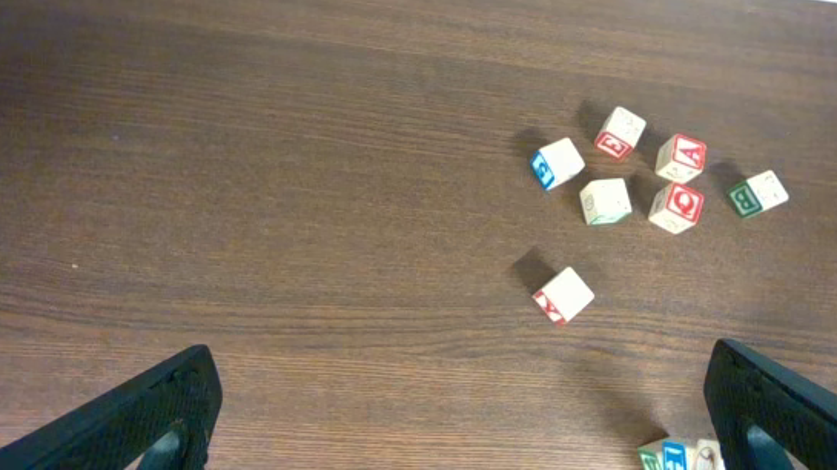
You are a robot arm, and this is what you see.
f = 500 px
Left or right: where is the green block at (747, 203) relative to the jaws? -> right
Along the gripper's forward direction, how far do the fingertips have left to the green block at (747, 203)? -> approx. 13.2in
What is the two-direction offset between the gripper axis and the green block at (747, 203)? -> 10.1in to the right and 5.3in down
